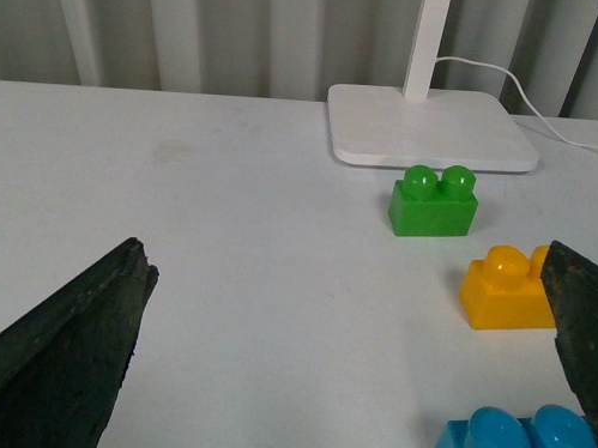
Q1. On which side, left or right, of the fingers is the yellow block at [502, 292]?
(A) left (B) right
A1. (B)

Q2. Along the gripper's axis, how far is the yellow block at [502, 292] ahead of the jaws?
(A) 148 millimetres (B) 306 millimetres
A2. (A)

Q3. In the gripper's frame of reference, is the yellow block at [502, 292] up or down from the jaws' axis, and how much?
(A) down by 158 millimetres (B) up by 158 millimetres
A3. (A)

